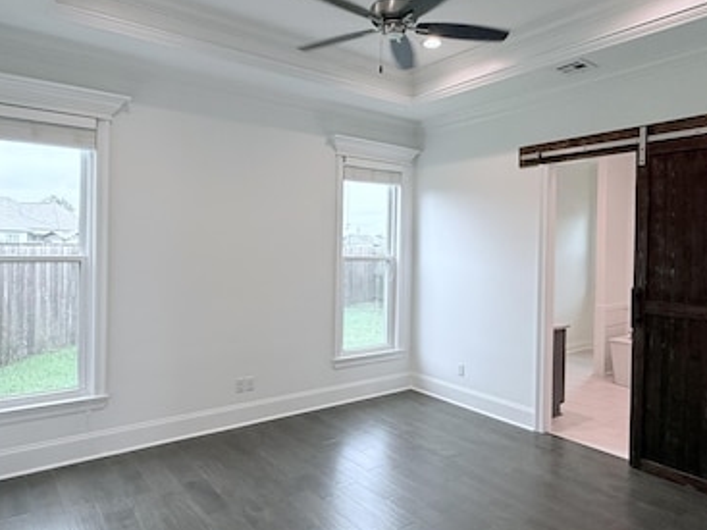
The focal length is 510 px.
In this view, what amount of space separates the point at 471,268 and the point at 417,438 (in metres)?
1.67

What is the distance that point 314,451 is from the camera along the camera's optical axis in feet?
12.5

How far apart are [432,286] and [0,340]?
11.9ft

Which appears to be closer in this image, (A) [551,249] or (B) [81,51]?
(B) [81,51]

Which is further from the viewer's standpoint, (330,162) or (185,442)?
(330,162)

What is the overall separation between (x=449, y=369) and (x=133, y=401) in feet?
9.39

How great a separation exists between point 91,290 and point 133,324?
15.1 inches

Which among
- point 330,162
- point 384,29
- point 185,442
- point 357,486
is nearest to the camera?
point 384,29

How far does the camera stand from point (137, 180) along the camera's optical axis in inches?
149

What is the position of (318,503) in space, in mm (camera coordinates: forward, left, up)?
(3061, 200, -1397)

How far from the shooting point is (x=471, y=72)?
410 cm

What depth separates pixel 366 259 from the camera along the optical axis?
5209 mm

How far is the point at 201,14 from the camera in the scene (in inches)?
135

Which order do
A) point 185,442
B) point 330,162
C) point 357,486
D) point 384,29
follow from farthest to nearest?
point 330,162 > point 185,442 > point 357,486 > point 384,29

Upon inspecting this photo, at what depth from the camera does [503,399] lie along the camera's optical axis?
4.57m

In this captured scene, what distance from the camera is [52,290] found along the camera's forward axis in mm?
3544

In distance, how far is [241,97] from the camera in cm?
422

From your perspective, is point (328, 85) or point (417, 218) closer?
point (328, 85)

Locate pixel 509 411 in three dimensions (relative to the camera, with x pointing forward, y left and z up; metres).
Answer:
(4.50, -1.37, -1.28)

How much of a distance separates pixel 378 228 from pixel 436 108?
134cm

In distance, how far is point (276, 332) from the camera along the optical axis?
14.8 ft

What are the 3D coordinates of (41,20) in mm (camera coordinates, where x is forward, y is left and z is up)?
(3072, 1864, 1470)

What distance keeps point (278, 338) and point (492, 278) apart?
2006mm
